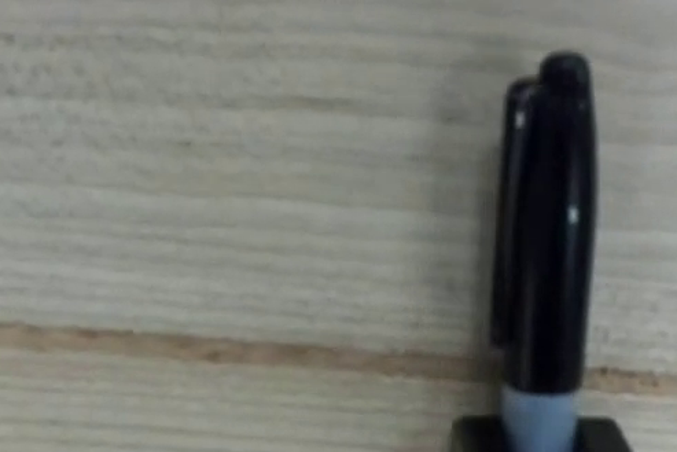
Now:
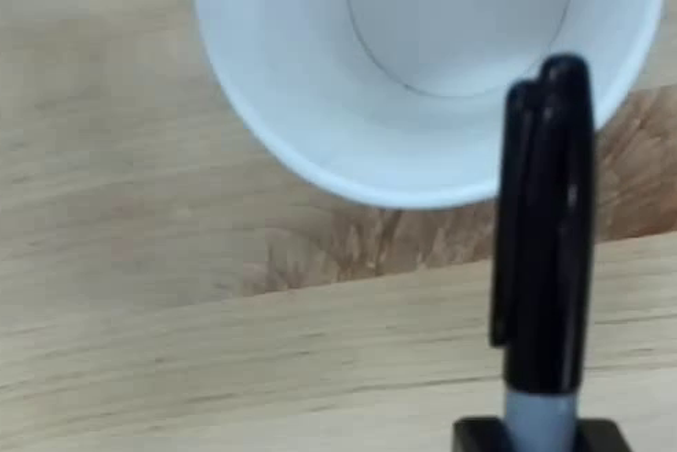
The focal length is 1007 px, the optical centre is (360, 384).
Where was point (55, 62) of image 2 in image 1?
out of view
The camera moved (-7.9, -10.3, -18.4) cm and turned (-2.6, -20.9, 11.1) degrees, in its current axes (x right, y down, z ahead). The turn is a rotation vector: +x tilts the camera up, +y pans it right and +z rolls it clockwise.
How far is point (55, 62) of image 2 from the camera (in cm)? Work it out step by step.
In image 1: out of view, so can't triangulate
Depth ≈ 30.9 cm
